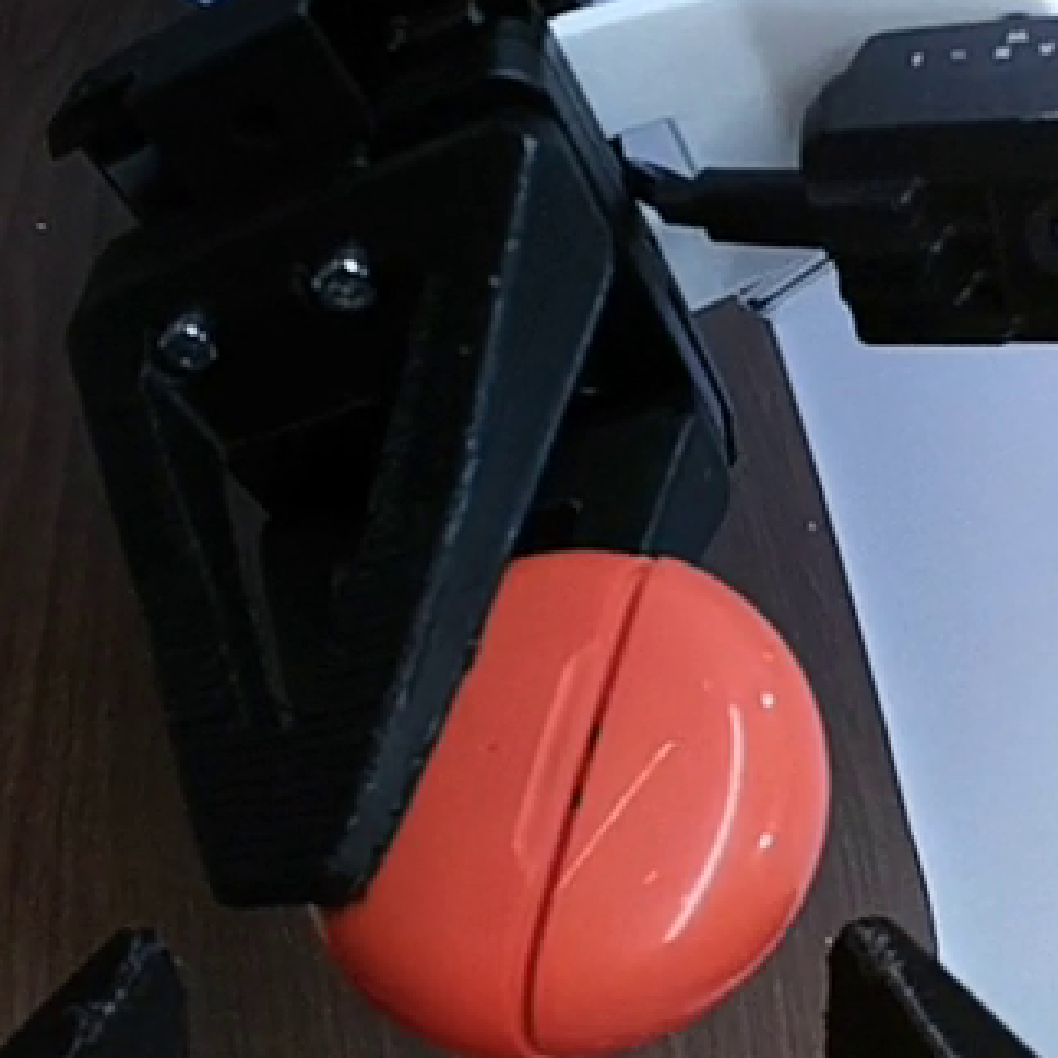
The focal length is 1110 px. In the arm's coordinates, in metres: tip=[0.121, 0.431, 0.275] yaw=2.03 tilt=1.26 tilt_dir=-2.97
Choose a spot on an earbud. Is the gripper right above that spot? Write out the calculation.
Earbud: pixel (607, 853)
Spot straight below the gripper: (505, 990)
Error right in the image ~ -0.008 m, after correcting for the viewing angle (in raw pixels, the point is right of the landing spot)
Error up in the image ~ 0.006 m
Image right, in the arm's axes = (cos(yaw), sin(yaw)) = (cos(2.03), sin(2.03)) = (-0.443, 0.896)
Image up, in the arm's axes = (-sin(yaw), cos(yaw)) = (-0.896, -0.443)
Move = error right * image right + error up * image up = -0.008 * (-0.443, 0.896) + 0.006 * (-0.896, -0.443) = (-0.002, -0.010) m
New position = tip + move = (0.121, 0.431) + (-0.002, -0.010) = (0.119, 0.421) m
Length of the move = sqrt((-0.002)**2 + (-0.010)**2) = 0.010 m
Lined up (within 0.02 m)? 0.010 < 0.02, so yes
